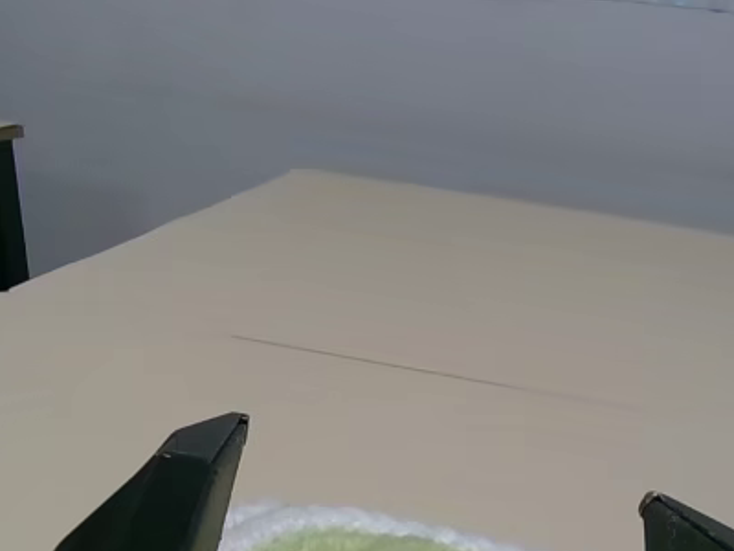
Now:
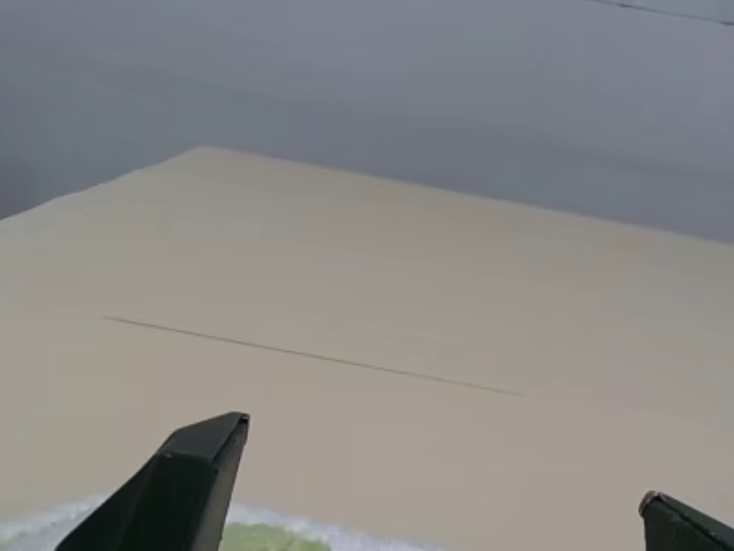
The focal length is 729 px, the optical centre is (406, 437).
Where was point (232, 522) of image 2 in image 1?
[381, 533]
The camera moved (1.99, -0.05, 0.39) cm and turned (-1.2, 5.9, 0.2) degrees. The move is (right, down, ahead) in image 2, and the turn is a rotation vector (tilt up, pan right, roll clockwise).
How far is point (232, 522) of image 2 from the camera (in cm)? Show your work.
Same point in image 1: (381, 533)
Lens distortion: small
Corrected for the turn = (381, 533) rotated by (1.2, -5.9, -0.2) degrees = (306, 518)
Disparity in x = 306 - 232 = 74 px
Pixels from centre = 306 - 406 = -100 px
Depth = (focal length * move right - pixels from centre * move ahead) / disparity = (729 * 1.99 - (-100) * 0.39) / 74 = (1450.71 - (-39)) / 74 = 1489.71 / 74 = 20.1 cm
